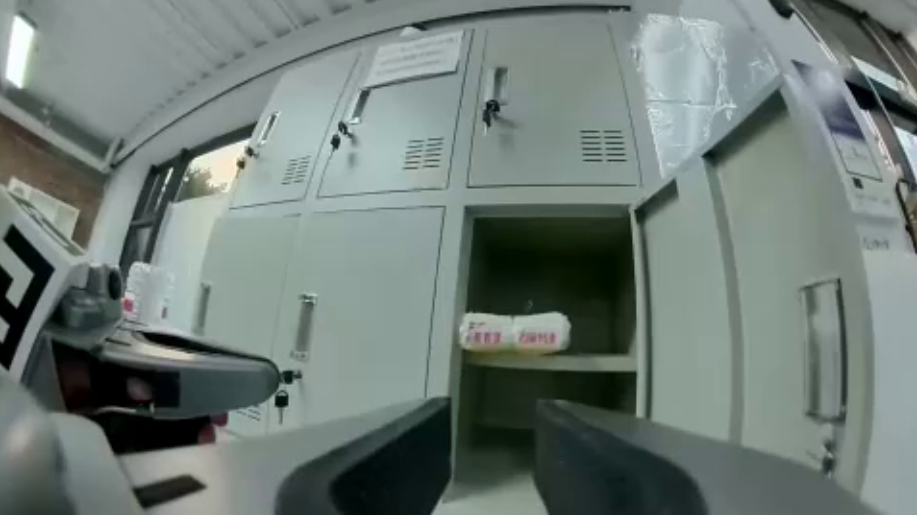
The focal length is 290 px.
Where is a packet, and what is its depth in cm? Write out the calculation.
Pixel: (523, 331)
Edges: (460, 332), (570, 332)
Size in pixels = 570 − 460 = 110 px
Actual size ≈ 13.6 cm
Distance = focal length × actual size / size in pixels = 290 × 13.6 / 110 = 35.9 cm
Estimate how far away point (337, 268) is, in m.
0.42
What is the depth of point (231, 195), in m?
0.53
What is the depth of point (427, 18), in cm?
123.7
